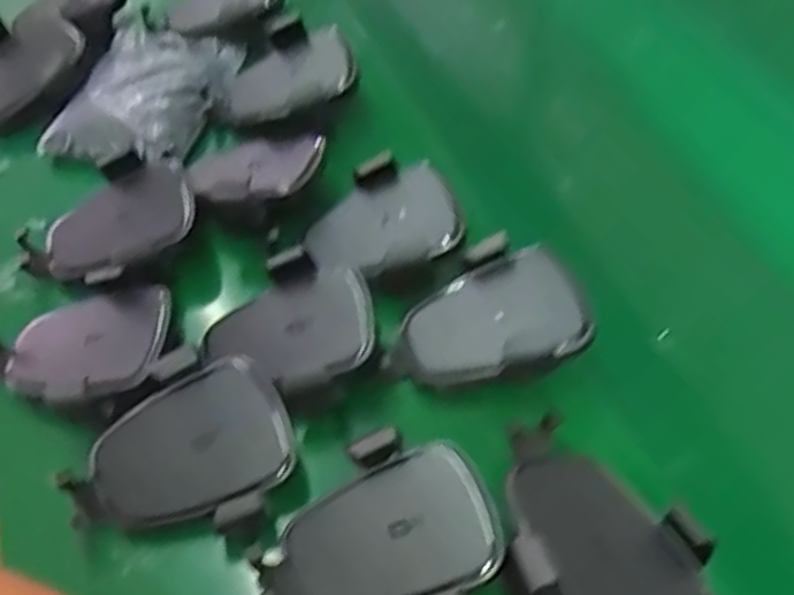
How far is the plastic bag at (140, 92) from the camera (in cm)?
56.0
